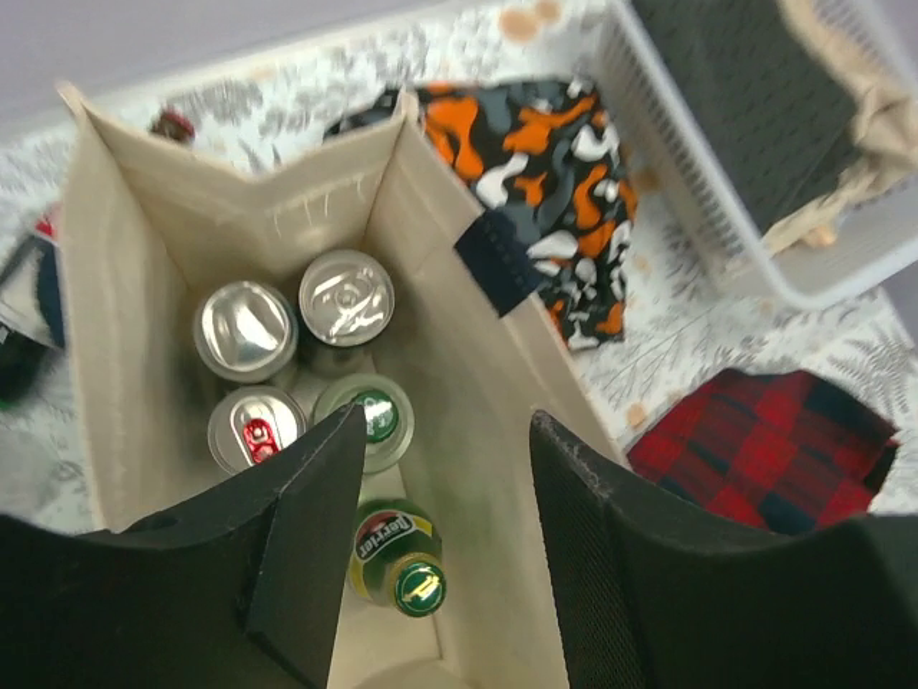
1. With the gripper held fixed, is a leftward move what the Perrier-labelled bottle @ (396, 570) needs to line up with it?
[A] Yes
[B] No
B
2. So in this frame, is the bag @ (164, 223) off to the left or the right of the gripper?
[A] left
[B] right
A
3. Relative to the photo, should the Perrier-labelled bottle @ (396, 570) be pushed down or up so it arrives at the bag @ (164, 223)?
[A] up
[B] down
A
